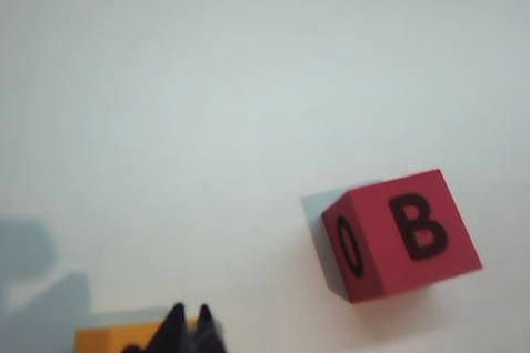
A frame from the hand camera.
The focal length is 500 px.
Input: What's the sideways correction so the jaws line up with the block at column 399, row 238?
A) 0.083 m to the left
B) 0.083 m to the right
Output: B
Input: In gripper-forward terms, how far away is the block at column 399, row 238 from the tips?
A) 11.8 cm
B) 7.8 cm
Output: A
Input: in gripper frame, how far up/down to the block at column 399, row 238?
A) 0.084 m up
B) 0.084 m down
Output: B
